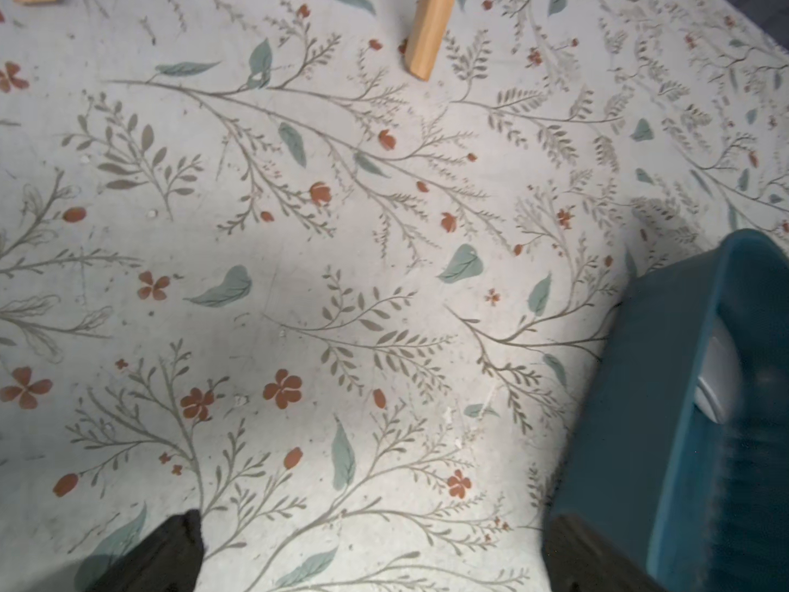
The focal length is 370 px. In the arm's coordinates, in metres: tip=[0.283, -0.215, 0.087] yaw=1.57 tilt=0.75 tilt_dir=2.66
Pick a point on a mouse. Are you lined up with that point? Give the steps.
Mouse: pixel (717, 378)
Going straight down, the gripper lands at: (302, 474)
Gap right in the image ≈ 0.278 m
Gap up in the image ≈ 0.043 m
Image right, in the arm's axes = (cos(yaw), sin(yaw)) = (cos(1.57), sin(1.57)) = (0.001, 1.000)
Image up, in the arm's axes = (-sin(yaw), cos(yaw)) = (-1.000, 0.001)
Move = gap right × image right + gap up × image up = 0.278 × (0.001, 1.000) + 0.043 × (-1.000, 0.001) = (-0.043, 0.278) m
Goal = tip + move = (0.283, -0.215) + (-0.043, 0.278) = (0.240, 0.063) m
Distance to move = √((-0.043)² + 0.278²) = 0.281 m
Lined up (within 0.02 m)? 0.281 ≥ 0.02, so no
